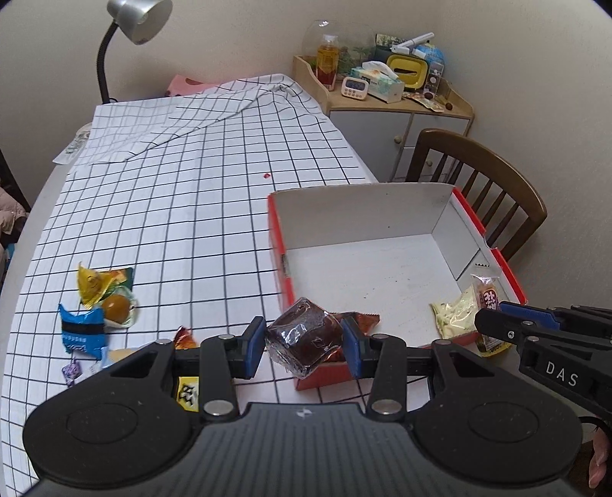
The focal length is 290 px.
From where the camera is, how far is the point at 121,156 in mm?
544

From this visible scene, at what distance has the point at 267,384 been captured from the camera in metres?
0.299

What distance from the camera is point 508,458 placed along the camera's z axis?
0.035 m

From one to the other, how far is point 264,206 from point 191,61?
0.700 m

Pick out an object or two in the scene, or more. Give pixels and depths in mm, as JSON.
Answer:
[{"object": "blue packet", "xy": [82, 333], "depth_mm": 268}, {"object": "yellow packet", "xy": [92, 283], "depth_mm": 312}, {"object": "dark brown wrapped cake", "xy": [306, 337], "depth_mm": 132}, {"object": "round orange sweet", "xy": [117, 308], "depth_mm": 310}, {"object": "red box", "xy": [444, 214], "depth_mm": 413}]

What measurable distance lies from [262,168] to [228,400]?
52.5 cm

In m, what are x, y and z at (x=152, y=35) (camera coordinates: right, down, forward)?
(-0.383, -0.557, 0.489)

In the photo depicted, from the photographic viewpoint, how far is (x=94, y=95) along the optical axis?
67.2cm

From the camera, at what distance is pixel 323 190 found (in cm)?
34.8

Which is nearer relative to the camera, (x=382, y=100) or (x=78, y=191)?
(x=78, y=191)

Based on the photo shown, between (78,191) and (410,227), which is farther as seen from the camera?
(78,191)

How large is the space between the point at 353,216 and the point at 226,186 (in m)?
0.248

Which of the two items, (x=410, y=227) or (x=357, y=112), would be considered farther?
(x=357, y=112)

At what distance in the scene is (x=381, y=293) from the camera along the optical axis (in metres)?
0.383

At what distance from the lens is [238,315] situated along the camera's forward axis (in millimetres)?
350

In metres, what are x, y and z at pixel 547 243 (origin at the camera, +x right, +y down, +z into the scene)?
(0.779, -0.036, 0.667)

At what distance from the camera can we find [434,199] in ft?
1.293

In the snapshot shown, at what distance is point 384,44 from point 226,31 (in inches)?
22.74
